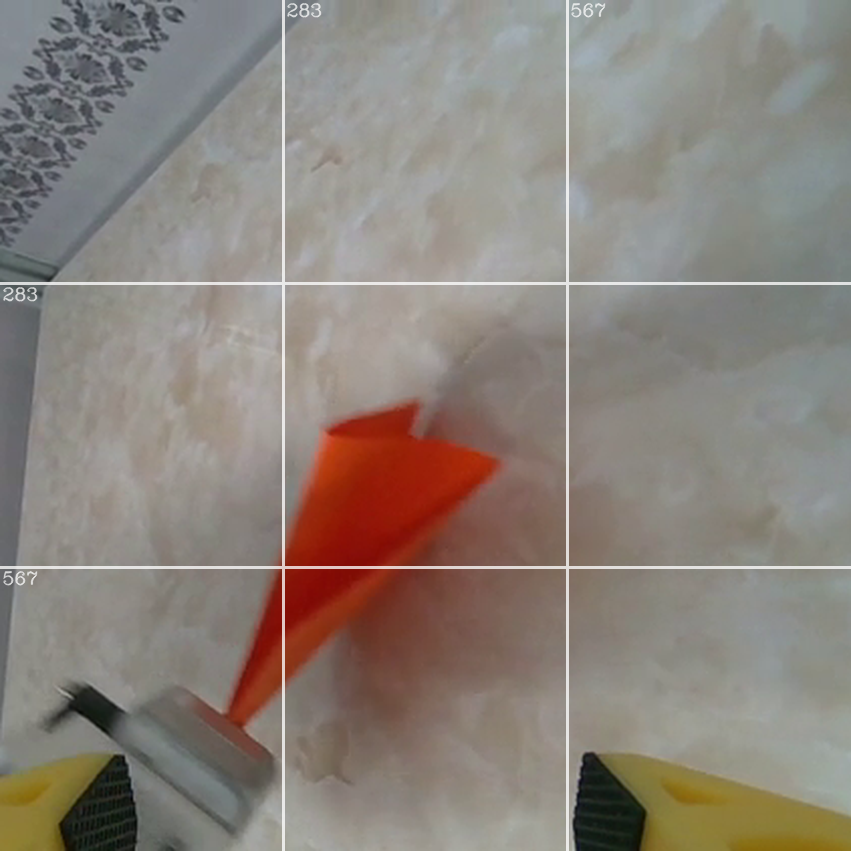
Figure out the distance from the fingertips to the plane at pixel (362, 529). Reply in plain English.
7.9 inches away.
